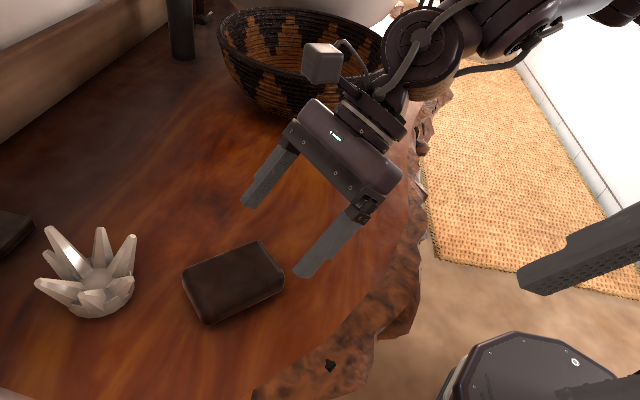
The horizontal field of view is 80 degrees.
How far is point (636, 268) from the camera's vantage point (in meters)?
1.692

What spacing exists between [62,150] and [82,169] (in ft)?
0.170

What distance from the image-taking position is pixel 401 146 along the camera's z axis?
2.143ft

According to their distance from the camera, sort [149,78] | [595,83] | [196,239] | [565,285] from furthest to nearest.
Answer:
[595,83], [149,78], [196,239], [565,285]

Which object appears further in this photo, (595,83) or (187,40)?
(595,83)

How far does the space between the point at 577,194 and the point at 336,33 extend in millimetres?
1889

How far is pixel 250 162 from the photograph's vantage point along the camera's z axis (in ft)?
1.831

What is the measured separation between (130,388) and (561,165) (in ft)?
8.247

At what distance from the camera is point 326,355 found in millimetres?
369

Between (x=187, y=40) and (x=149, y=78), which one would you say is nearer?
(x=149, y=78)

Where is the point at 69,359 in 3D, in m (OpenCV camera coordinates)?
(-0.213, 0.136, 0.327)

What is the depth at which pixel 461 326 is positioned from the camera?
4.428ft

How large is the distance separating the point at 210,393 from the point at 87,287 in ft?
0.496

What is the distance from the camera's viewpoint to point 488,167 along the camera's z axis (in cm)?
211.0

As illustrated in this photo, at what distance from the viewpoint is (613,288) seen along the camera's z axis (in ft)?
5.213

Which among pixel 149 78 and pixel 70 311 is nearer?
pixel 70 311

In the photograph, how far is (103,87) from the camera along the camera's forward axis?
2.106 ft

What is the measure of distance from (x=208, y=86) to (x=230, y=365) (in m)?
0.516

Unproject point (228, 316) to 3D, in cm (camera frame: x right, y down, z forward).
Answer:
(-8.8, 11.3, 37.1)

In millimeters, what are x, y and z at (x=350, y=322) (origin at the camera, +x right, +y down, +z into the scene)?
(32, 126, 397)

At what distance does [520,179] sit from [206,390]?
6.981 ft

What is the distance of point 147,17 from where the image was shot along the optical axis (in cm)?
79.1

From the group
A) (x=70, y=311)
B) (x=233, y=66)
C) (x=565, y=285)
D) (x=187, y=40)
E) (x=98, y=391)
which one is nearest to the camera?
(x=565, y=285)
